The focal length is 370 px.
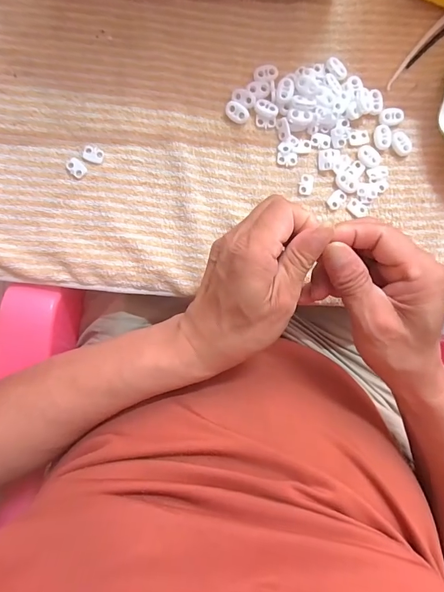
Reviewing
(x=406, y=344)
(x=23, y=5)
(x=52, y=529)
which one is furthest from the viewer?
(x=23, y=5)

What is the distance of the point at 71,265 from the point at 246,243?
174 millimetres

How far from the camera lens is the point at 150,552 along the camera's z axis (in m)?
0.207

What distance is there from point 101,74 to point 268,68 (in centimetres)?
15.1

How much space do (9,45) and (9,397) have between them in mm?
296

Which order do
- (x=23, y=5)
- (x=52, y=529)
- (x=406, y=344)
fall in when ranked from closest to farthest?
1. (x=52, y=529)
2. (x=406, y=344)
3. (x=23, y=5)

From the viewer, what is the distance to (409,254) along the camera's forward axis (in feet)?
0.773

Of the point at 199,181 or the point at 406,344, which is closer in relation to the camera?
the point at 406,344

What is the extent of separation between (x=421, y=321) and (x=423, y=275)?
0.096ft

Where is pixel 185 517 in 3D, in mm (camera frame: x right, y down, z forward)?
(-21, 126, 223)

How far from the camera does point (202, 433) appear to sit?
25.6cm

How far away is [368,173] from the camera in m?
0.338

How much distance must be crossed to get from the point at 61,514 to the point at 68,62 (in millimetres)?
349

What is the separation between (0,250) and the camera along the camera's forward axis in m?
0.316

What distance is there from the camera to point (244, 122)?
0.325 meters

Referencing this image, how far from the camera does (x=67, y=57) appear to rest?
312 mm

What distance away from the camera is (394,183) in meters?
0.343

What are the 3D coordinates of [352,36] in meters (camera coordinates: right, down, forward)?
(0.121, -0.241, 0.329)

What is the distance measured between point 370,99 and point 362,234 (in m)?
0.162

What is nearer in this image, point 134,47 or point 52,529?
point 52,529

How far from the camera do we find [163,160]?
12.74 inches

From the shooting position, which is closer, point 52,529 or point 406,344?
point 52,529

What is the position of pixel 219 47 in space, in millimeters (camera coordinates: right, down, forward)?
(-2, -228, 322)
